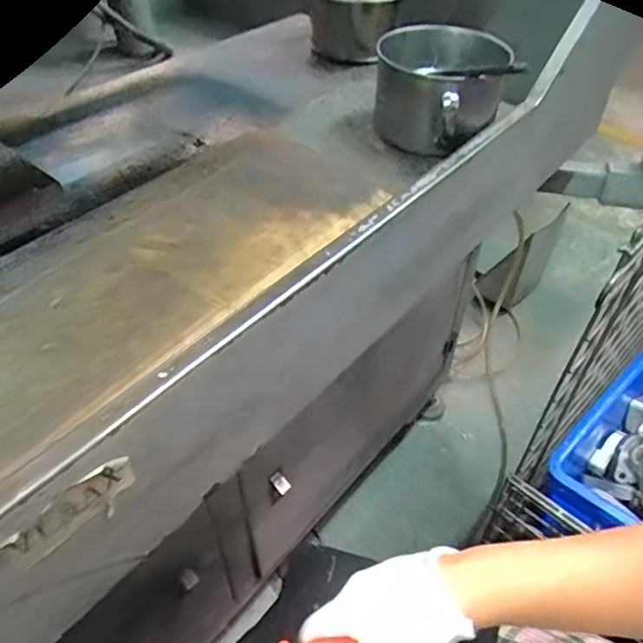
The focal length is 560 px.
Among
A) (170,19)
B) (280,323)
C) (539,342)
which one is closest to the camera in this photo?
(280,323)

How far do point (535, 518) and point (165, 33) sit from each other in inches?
43.11

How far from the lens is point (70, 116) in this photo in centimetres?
66.8

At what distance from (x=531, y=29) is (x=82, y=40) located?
2.497 feet

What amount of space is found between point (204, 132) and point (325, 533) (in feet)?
2.763

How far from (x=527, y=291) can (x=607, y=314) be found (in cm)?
118.0

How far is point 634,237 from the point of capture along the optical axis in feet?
1.624

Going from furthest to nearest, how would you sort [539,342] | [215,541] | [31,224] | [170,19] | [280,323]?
1. [539,342]
2. [170,19]
3. [215,541]
4. [31,224]
5. [280,323]

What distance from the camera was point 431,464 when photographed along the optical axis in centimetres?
123.7

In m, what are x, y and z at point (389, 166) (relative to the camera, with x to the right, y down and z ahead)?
(0.068, -0.156, 0.565)

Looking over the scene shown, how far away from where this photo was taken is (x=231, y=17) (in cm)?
161.3

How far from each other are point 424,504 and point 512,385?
480 mm

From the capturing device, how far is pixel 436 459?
1252 mm

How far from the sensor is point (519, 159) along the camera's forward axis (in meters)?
1.050

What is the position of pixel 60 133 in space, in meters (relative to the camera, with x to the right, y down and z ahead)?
(-0.299, -0.216, 0.643)

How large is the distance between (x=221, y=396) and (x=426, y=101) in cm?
34.8

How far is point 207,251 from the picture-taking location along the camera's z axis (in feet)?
1.452

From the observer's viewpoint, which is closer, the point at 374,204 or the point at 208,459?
the point at 208,459

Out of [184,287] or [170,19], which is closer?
[184,287]

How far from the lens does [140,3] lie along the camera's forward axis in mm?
1071

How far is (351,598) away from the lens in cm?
38.7

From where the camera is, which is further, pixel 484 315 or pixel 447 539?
pixel 484 315

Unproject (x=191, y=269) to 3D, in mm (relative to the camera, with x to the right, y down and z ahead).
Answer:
(-100, -40, 430)
